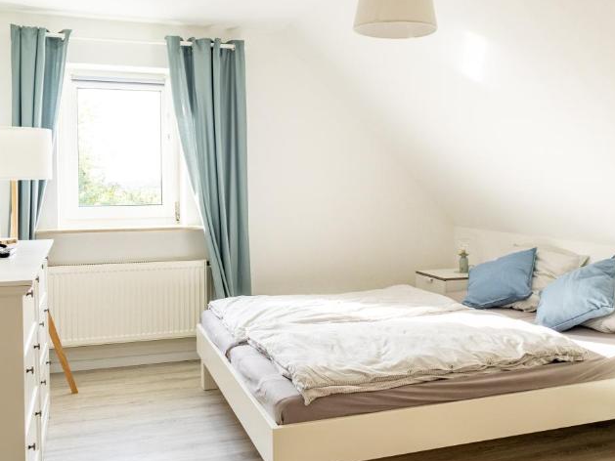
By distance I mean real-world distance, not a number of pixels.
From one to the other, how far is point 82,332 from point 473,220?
3.04 meters

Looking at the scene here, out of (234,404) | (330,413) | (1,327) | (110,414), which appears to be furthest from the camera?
(110,414)

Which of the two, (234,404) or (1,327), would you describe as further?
(234,404)

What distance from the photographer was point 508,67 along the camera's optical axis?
3292 millimetres

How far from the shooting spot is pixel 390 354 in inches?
108

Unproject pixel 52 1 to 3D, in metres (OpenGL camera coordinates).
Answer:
(-1.59, 1.43, -4.10)

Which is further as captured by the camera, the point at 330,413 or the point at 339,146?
the point at 339,146

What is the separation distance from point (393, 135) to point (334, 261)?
109 centimetres

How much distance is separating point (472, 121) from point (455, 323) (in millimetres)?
1342

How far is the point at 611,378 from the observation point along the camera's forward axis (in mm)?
2947

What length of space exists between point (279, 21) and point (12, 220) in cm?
220

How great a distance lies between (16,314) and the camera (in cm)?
200

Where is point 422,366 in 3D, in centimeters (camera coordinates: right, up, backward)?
(48, -56, -265)

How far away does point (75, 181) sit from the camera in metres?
4.67

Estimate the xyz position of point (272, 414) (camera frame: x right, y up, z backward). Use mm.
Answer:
(-133, -702, -2457)

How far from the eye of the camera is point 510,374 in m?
2.76

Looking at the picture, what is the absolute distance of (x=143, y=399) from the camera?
154 inches

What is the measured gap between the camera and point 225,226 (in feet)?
15.1

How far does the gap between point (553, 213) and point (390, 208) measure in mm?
1495

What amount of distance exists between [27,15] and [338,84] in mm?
2189

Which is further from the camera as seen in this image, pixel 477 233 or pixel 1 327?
pixel 477 233

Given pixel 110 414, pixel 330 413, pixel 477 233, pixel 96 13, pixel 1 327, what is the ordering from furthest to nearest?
pixel 477 233, pixel 96 13, pixel 110 414, pixel 330 413, pixel 1 327

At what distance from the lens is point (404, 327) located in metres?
3.16
